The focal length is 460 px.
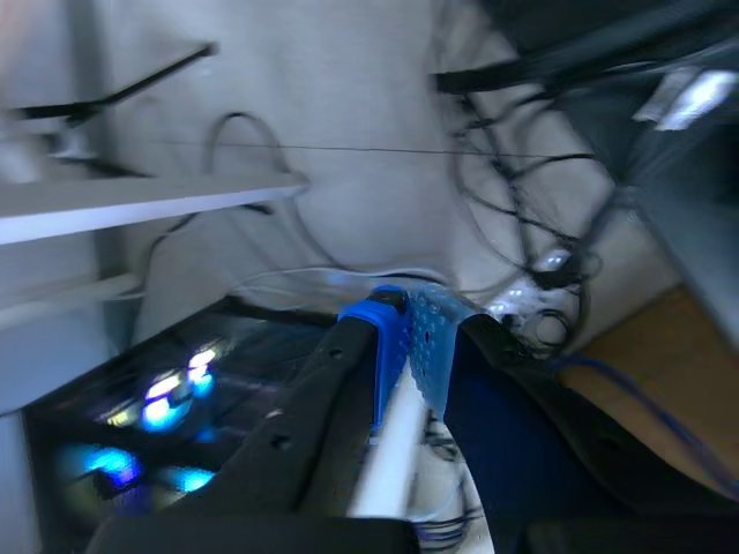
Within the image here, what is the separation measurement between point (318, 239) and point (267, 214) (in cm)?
11.1

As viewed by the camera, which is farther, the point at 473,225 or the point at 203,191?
the point at 473,225

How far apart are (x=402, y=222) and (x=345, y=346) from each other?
748 mm

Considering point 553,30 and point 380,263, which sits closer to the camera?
point 553,30

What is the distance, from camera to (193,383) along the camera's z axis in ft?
2.473

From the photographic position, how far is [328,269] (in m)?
0.872

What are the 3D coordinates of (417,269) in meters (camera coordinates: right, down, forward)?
(0.082, -0.032, 0.843)

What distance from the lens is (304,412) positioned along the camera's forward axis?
7.3 cm

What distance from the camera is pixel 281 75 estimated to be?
0.799 metres

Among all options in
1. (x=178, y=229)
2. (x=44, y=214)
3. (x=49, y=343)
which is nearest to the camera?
(x=44, y=214)

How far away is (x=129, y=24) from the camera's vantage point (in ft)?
2.736

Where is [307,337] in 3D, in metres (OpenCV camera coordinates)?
(-0.113, 0.088, 0.786)

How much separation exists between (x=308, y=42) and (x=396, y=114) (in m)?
0.196

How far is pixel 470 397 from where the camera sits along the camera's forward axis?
0.090 metres

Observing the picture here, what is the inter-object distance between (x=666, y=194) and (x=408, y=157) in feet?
1.767

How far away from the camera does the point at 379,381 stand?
0.338 feet

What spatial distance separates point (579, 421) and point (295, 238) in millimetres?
835

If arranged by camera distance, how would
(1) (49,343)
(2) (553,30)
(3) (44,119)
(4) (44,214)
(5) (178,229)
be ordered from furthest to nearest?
(5) (178,229) → (1) (49,343) → (3) (44,119) → (4) (44,214) → (2) (553,30)

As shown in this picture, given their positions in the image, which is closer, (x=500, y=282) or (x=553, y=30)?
(x=553, y=30)

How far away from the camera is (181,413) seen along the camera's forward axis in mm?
697

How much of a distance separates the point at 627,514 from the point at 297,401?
1.91 inches

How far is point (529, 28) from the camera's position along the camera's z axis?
0.289m

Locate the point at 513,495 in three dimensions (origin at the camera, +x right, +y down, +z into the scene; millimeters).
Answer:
(24, 36, 77)
